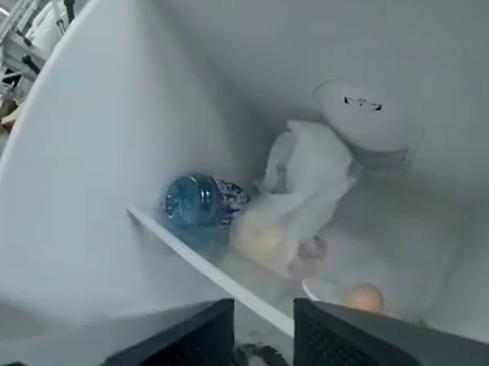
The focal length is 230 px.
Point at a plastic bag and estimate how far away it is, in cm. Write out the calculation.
Location: (309, 168)
Edge pixels: (256, 262), (333, 130)
Span in pixels = √((333 − 256)² + (262 − 130)²) = 153 px
Real span ≈ 18.8 cm
Depth = focal length × real span / span in pixels = 230 × 18.8 / 153 = 28.3 cm
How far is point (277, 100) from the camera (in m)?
0.293
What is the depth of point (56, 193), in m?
0.190
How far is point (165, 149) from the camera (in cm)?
28.4
